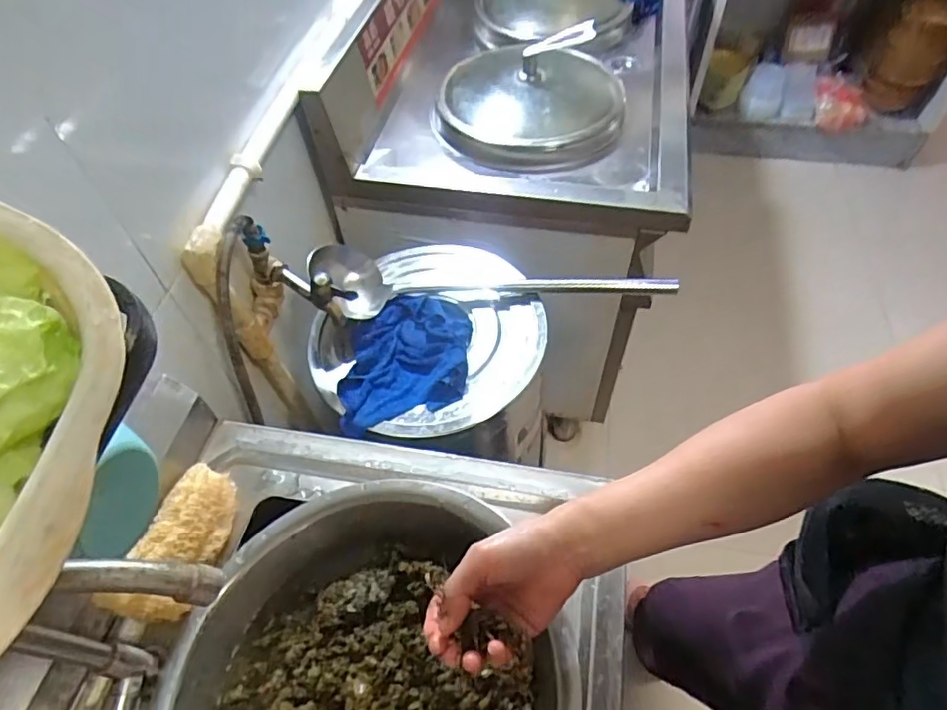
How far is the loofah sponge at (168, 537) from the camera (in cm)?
54.8
